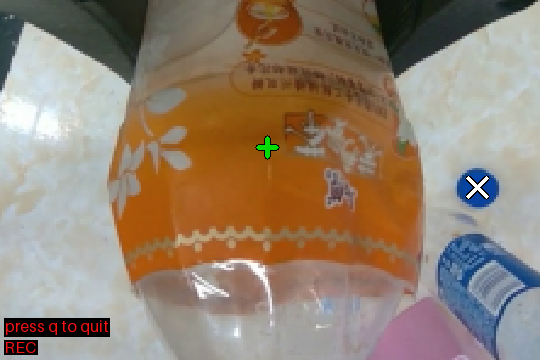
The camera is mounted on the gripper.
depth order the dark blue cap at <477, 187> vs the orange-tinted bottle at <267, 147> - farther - the dark blue cap
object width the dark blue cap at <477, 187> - 3 centimetres
